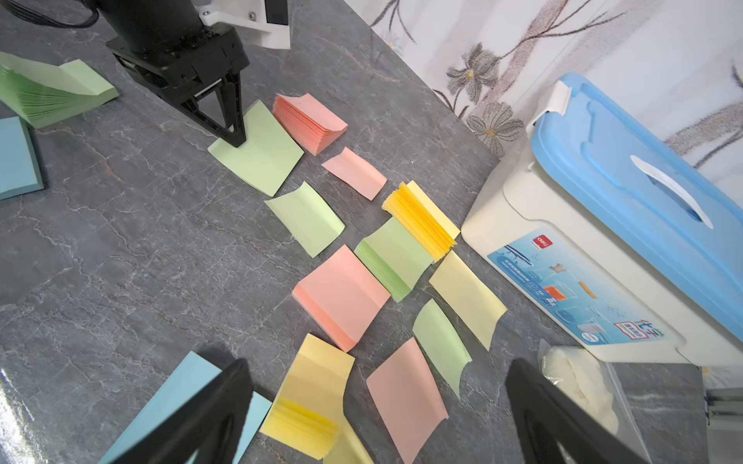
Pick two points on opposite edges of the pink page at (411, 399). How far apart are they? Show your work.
Real size ~ 6.7 cm
Edges: (380, 415), (437, 387)
Size in the image = sqrt((437 - 380)**2 + (415 - 387)**2) = 64 px
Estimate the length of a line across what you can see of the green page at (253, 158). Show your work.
Real size ~ 8.5 cm
Edges: (237, 175), (283, 129)
Size in the image = sqrt((283 - 237)**2 + (175 - 129)**2) = 65 px
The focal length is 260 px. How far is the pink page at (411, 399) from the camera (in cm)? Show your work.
Depth = focal length * real size / size in the image = 260 * 6.7 / 64 = 27.2 cm
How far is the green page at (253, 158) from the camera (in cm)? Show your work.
Depth = focal length * real size / size in the image = 260 * 8.5 / 65 = 34.0 cm
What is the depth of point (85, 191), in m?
0.25
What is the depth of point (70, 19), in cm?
33.1
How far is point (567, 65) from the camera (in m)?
0.42
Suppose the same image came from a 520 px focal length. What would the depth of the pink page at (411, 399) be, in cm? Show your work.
Depth = focal length * real size / size in the image = 520 * 6.7 / 64 = 54.4 cm
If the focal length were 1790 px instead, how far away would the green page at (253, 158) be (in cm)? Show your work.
Depth = focal length * real size / size in the image = 1790 * 8.5 / 65 = 234.1 cm
